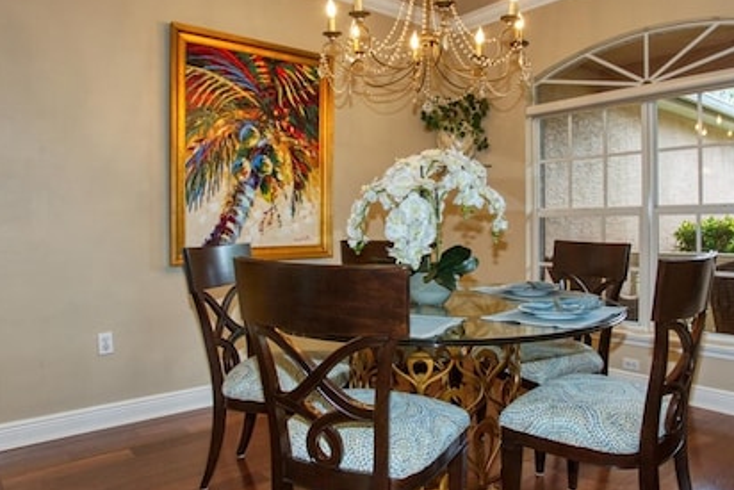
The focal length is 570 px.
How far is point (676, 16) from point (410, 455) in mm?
2937

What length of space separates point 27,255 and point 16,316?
29cm

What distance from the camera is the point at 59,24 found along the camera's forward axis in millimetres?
2990

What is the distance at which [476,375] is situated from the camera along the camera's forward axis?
2078 millimetres

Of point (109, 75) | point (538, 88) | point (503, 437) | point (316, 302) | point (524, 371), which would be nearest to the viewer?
point (316, 302)

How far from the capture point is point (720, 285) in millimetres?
3060

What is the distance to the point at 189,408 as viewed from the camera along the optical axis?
3.41m

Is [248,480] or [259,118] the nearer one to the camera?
[248,480]

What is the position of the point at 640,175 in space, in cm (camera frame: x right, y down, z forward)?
(172, -44, 338)

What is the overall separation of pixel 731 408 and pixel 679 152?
4.86 ft

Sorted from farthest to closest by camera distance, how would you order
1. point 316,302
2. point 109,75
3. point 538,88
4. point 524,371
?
point 538,88
point 109,75
point 524,371
point 316,302

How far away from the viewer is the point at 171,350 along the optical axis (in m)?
3.38

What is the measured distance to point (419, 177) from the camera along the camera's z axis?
1995mm

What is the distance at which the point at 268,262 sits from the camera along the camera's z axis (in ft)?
4.69

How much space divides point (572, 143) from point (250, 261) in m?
2.94

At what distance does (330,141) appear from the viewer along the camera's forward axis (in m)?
3.85

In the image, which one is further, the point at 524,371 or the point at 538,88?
the point at 538,88

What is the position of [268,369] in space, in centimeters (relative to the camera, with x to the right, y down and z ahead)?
(-25, 32, 153)

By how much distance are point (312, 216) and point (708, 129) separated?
2473mm

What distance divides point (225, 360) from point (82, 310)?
3.37 ft

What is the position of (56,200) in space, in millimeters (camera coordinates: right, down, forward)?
(-1518, -224, 3019)

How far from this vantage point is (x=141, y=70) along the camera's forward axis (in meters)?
3.21

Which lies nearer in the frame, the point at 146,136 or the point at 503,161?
the point at 146,136
